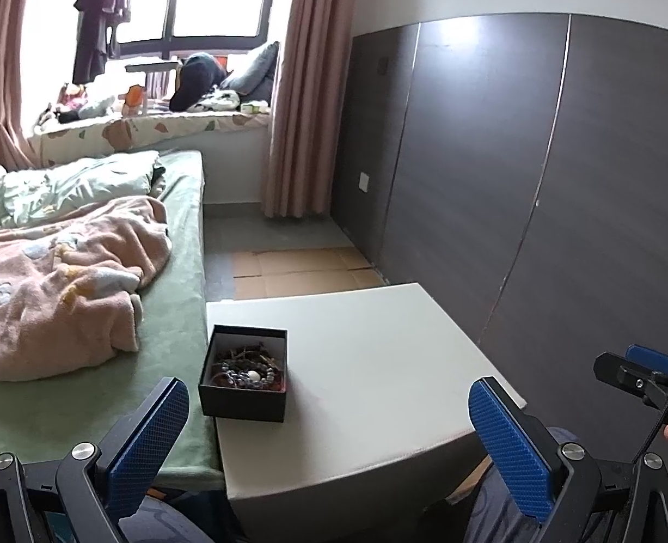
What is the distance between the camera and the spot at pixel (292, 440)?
14.2 in
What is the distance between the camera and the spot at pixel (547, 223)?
28.7 in
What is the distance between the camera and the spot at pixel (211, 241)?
67.4 in
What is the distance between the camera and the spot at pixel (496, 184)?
34.8 in
